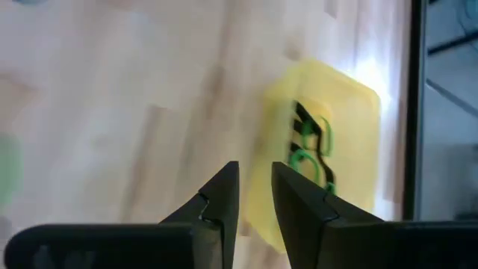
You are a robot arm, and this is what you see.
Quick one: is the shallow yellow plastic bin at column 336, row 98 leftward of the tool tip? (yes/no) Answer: No.
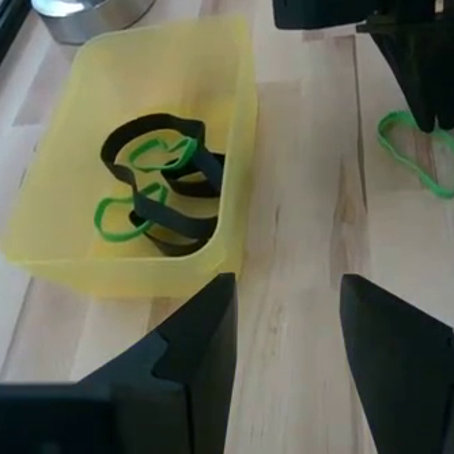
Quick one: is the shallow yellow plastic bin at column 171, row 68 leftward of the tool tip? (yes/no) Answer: Yes.
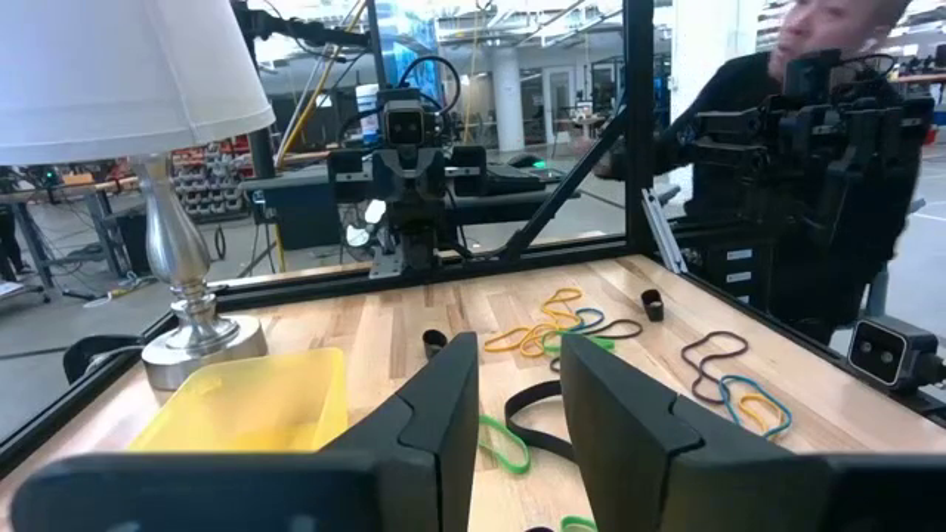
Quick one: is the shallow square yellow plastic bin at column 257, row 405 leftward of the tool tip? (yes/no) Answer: Yes.
